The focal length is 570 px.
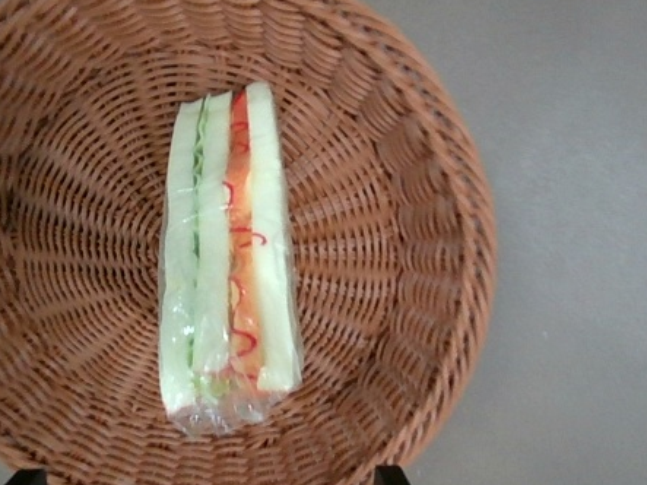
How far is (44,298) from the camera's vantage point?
1.015 feet

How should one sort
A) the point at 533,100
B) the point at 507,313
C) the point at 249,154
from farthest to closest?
the point at 507,313
the point at 533,100
the point at 249,154

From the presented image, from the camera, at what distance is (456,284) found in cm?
27.2

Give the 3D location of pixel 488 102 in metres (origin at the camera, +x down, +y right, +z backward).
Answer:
(-0.074, 0.087, -0.306)

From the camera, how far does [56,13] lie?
0.806ft

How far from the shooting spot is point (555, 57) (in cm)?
30.1

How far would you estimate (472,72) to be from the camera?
0.302 metres

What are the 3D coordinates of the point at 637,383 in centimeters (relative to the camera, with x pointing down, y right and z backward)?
(8.2, 18.2, -33.7)

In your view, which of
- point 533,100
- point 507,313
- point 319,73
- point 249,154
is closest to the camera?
point 249,154

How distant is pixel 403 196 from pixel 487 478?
18.6 cm

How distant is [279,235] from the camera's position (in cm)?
22.3

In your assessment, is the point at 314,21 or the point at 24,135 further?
the point at 24,135

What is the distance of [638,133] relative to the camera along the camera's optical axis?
30.9cm

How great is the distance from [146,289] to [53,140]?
0.308 ft

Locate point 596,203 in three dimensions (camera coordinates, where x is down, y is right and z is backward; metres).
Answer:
(-0.021, 0.148, -0.316)

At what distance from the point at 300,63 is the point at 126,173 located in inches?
4.21

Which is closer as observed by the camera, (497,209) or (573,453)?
(497,209)

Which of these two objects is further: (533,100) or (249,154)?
(533,100)

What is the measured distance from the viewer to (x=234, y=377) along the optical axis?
198 mm

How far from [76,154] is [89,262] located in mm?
59

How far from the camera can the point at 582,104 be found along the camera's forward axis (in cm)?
30.6

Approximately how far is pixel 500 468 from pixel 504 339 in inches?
3.28

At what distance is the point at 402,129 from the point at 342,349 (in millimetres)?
124
